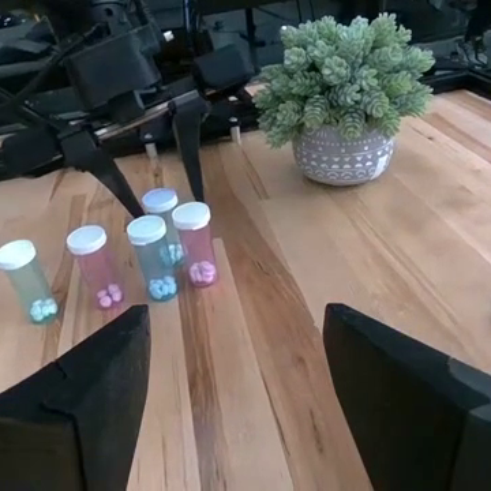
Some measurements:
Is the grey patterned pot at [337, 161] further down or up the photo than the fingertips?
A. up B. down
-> A
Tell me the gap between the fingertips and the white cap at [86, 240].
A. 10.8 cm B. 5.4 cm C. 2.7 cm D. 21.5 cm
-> D
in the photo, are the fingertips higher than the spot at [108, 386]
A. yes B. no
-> A
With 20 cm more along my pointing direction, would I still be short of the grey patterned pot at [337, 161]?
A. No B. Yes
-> B
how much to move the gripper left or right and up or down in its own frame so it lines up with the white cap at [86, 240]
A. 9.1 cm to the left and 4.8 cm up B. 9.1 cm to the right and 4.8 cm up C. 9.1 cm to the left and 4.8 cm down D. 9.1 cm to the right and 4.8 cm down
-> C
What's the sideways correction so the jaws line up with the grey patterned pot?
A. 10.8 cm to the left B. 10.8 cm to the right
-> B
